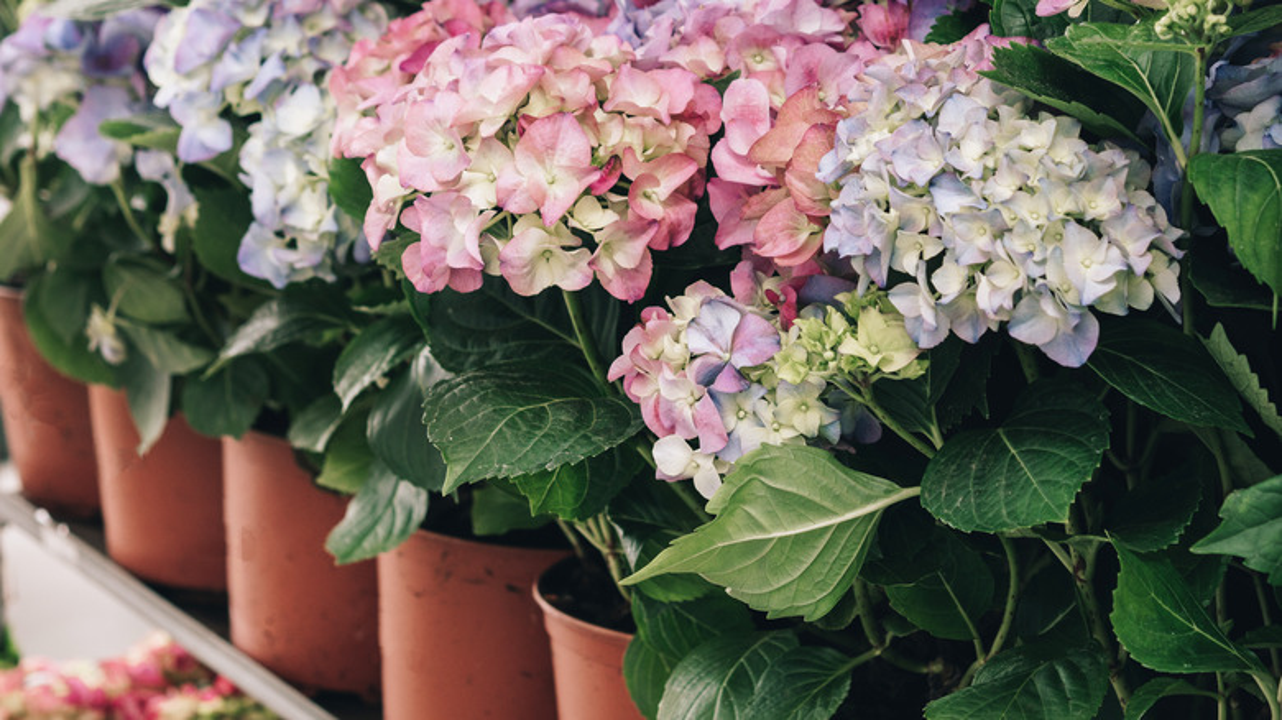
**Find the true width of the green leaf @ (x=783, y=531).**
About 6.6 cm.

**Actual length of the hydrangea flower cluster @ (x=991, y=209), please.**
About 13.4 cm.

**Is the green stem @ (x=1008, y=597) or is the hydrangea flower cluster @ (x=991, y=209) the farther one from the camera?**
The green stem.

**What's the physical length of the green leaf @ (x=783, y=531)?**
About 11.5 cm.

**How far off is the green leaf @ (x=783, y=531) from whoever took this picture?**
About 70.6 cm.

